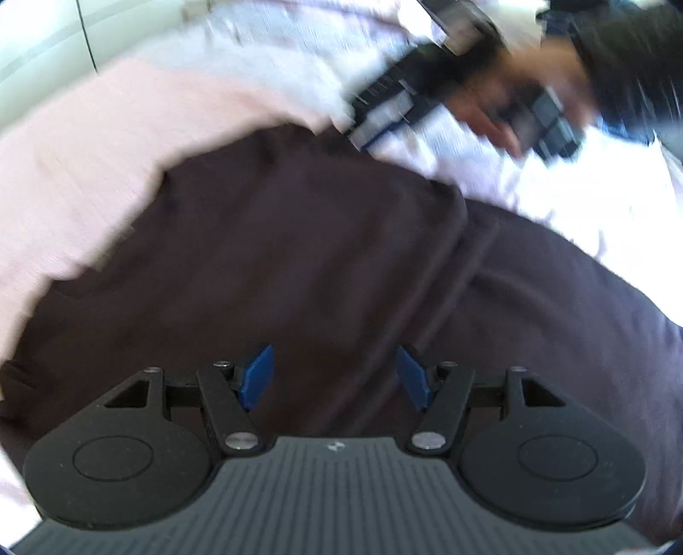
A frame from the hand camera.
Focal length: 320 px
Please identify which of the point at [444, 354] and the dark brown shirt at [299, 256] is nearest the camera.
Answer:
The point at [444, 354].
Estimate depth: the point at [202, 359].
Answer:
0.175 m.
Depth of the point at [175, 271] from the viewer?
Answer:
0.215 m.
